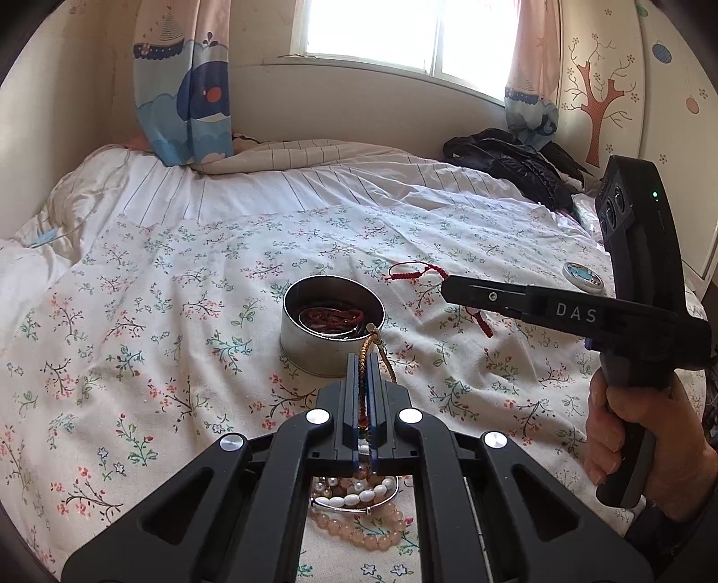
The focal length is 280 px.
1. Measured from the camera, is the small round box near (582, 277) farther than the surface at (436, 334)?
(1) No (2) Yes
(2)
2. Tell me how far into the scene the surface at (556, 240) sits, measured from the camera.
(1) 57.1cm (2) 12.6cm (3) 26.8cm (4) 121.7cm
(1)
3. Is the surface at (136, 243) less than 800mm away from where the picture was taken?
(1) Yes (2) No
(1)
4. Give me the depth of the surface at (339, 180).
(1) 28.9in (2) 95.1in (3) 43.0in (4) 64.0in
(1)
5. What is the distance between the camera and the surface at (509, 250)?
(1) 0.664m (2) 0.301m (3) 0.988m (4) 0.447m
(4)
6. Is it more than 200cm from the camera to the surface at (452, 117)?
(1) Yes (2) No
(2)
